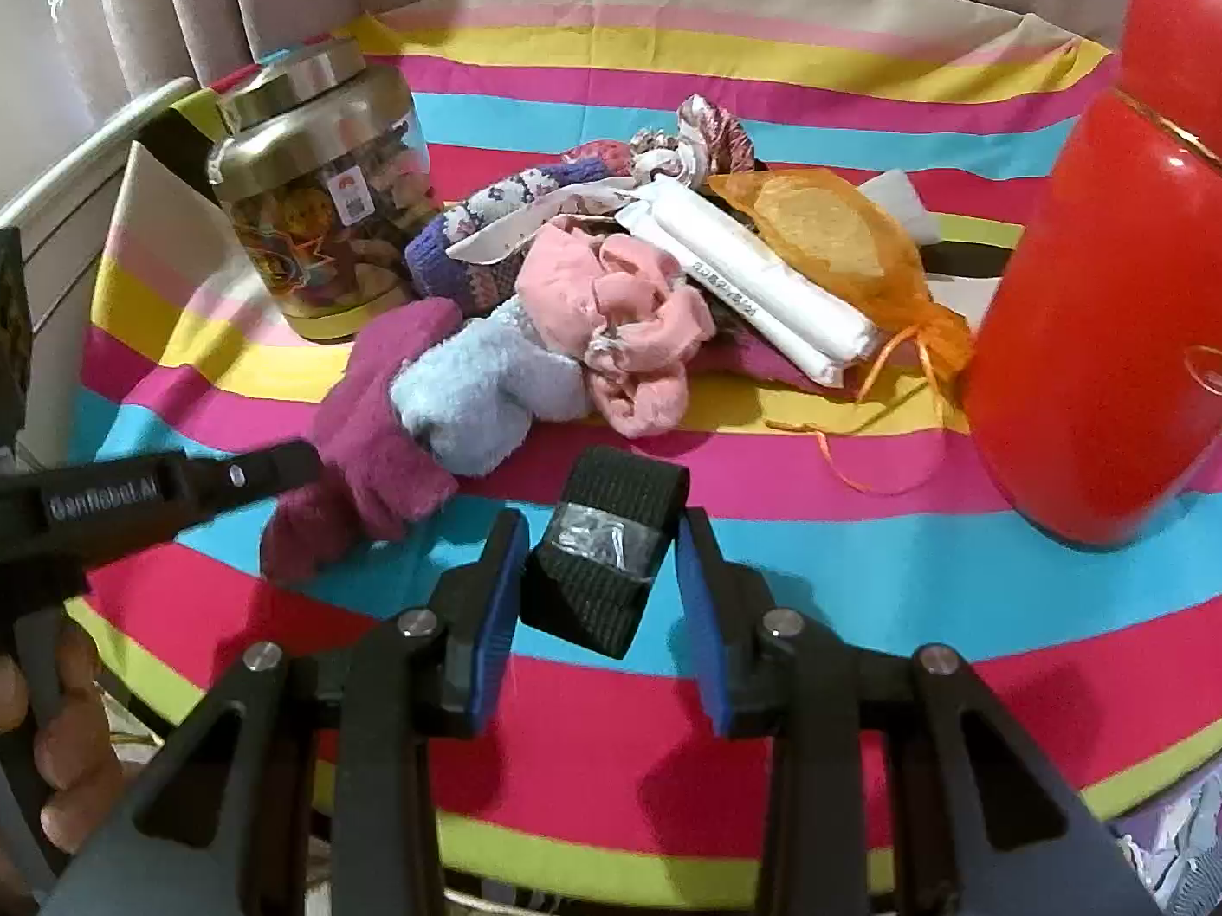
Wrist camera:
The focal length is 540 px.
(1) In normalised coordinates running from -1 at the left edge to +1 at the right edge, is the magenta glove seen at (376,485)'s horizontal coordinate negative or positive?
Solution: Negative.
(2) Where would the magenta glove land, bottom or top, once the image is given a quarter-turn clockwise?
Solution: Top.
